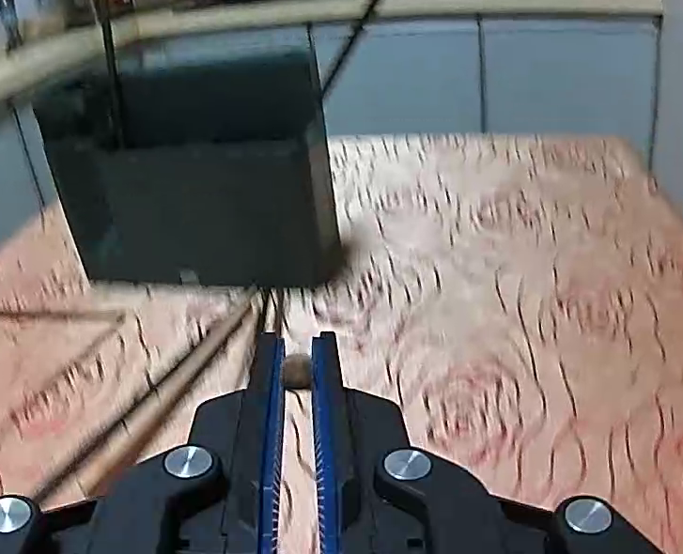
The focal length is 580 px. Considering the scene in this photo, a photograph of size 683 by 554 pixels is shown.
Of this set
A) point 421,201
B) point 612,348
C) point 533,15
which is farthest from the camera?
point 533,15

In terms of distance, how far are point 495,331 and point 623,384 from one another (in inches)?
3.61

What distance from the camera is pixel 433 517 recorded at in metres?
0.07

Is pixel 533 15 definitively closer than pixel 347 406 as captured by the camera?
No

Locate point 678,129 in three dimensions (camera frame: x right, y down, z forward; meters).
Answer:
(0.643, -0.258, 0.933)

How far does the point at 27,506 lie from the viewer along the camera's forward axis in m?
0.07

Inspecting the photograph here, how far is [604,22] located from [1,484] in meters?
1.20

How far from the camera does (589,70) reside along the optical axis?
105.8 cm

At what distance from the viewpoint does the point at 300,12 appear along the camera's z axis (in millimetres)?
1143

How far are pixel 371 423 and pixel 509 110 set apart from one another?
1.17 metres

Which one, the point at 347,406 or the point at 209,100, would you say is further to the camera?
the point at 209,100

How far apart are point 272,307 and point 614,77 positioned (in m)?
0.98

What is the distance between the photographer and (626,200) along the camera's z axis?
48.6 cm

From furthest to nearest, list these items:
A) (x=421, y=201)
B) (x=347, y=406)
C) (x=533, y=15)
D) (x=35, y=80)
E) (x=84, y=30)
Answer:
(x=84, y=30) > (x=533, y=15) > (x=35, y=80) > (x=421, y=201) > (x=347, y=406)

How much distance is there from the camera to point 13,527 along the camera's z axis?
63 mm

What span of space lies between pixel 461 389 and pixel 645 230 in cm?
24.1

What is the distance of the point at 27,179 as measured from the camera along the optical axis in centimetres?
97.8

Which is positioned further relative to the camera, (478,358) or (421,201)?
(421,201)

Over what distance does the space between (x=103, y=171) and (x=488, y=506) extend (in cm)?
38.8

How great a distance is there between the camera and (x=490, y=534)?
6.9 cm

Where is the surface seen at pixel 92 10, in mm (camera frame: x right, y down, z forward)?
(-669, -710, 1338)

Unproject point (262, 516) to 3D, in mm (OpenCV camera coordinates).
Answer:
(-11, 34, 76)

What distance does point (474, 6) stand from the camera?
1043 millimetres
